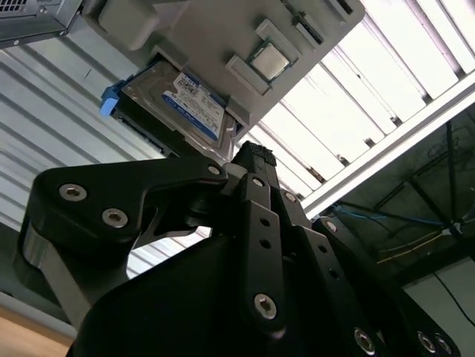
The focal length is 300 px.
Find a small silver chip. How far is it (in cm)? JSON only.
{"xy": [269, 61], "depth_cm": 31.8}
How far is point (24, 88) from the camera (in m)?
0.363
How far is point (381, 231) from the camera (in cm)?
146.9
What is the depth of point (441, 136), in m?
1.221
